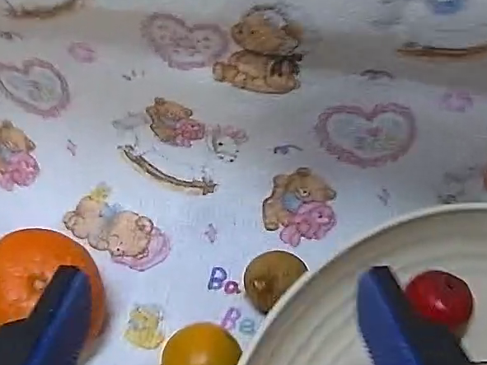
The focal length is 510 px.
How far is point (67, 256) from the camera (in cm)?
17.2
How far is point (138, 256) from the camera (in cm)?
20.8
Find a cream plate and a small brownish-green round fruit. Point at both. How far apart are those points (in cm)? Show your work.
Cream plate: pixel (308, 362), depth: about 16.7 cm
Small brownish-green round fruit: pixel (272, 272), depth: about 18.0 cm
Difference in the image plane: about 3.4 cm
Depth difference = 18.0 - 16.7 = 1.3 cm
Total distance = sqrt(difference in the image plane^2 + depth difference^2) = sqrt(3.4^2 + 1.3^2) = 3.6 cm
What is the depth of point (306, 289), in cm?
16.9
